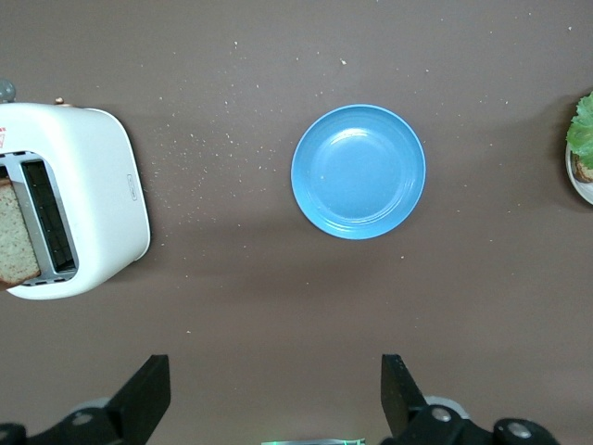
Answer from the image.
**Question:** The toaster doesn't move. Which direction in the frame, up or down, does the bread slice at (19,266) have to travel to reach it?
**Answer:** up

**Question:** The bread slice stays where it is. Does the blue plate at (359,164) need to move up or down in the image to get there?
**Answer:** down

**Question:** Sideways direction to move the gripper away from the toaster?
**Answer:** right

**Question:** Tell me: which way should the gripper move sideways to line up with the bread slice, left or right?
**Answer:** left

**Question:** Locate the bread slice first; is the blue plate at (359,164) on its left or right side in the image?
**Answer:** right

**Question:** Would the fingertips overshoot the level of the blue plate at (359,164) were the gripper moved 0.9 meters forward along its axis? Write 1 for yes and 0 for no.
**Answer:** 1

